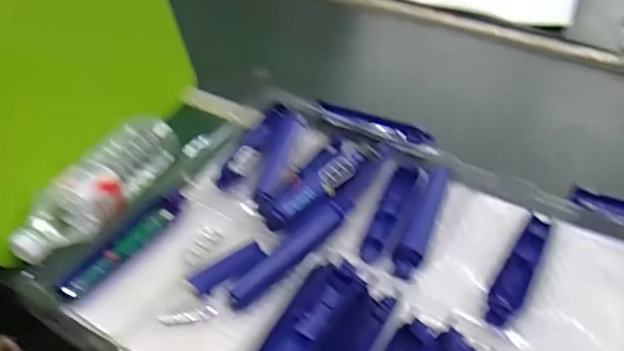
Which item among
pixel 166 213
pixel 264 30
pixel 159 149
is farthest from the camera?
pixel 264 30

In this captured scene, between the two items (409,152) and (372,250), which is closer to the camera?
(372,250)

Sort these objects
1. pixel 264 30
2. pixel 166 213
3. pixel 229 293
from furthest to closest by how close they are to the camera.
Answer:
1. pixel 264 30
2. pixel 166 213
3. pixel 229 293

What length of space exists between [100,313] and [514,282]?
420 mm

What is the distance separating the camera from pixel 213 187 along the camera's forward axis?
647mm

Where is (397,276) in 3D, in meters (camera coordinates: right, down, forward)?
(0.093, 0.109, 0.568)

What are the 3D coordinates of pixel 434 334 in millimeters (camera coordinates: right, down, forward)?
(117, 151, 500)

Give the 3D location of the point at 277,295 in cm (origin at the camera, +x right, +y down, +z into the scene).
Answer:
(-3.5, 12.2, 53.9)

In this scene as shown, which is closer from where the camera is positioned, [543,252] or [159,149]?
[543,252]

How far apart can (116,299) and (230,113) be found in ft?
1.056

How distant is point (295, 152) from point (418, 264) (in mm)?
229

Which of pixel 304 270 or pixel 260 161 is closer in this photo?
pixel 304 270

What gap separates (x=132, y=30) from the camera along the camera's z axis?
2.333 feet

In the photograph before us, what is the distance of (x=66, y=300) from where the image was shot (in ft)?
1.706

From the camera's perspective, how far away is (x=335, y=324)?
50.4 cm

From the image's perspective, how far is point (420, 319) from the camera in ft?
1.699

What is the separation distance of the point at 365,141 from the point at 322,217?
166 mm

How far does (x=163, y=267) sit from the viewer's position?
1.851ft

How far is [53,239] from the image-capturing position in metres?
0.561

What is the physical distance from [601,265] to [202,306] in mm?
421

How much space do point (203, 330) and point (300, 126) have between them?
0.316 metres

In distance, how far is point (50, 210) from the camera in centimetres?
59.4

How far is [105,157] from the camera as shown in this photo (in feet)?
2.065
